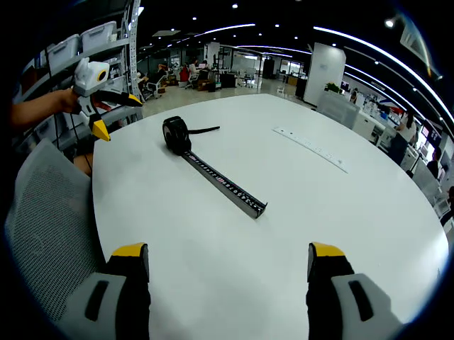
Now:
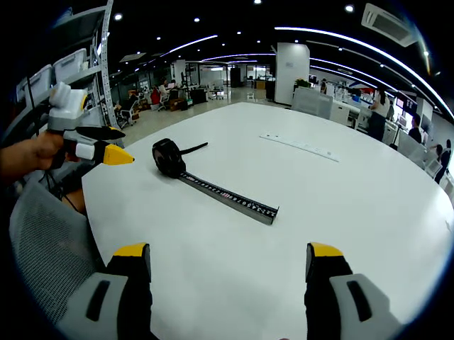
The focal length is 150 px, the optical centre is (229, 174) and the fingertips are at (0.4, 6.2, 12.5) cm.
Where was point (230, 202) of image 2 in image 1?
[222, 188]
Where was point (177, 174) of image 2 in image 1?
[182, 152]
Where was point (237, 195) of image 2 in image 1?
[231, 182]
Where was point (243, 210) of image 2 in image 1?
[233, 198]
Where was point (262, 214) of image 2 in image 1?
[249, 207]
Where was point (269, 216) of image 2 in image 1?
[255, 210]
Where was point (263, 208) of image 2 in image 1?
[252, 200]
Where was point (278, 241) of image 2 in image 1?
[266, 238]
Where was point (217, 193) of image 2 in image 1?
[213, 176]
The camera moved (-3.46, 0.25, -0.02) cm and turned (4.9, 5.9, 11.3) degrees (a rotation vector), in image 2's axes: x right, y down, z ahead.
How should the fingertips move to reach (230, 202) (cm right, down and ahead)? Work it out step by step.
Same point in image 1: (222, 188)
Lens distortion: small
Corrected for the turn = (222, 188) rotated by (-4.9, -5.9, -11.3) degrees = (211, 204)
Shift in x = 211 - 230 = -19 px
Pixels from centre = 211 - 229 = -18 px
Depth = (focal length * move right - pixels from centre * move ahead) / shift = (150 * (-3.46) - (-18) * (-0.02)) / (-19) = (-519 - 0.36) / (-19) = -519.36 / (-19) = 27.3 cm
Right of the camera = (x - centre x) * depth / focal length = (230 - 229) * 27.3 / 150 = 0.2 cm
Down from the camera = (y - centre y) * depth / focal length = (202 - 174) * 27.3 / 150 = 5.1 cm
From the fingertips = (right, down, depth) - fingertips = (0.2, 5.1, 27.3) - (0.4, 6.2, 12.5) = (-0.2, -1.1, 14.8) cm
Between the fingers? no
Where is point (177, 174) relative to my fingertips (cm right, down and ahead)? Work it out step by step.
Same point in image 1: (182, 152)
Lens distortion: too large to triangulate
Depth by eye: about 34.1 cm
Right of the camera: about -12.4 cm
Down from the camera: about 0.0 cm
From the fingertips = (right, down, depth) - fingertips = (-12.4, 0.0, 34.1) - (0.4, 6.2, 12.5) = (-12.8, -6.2, 21.6) cm
Between the fingers? no
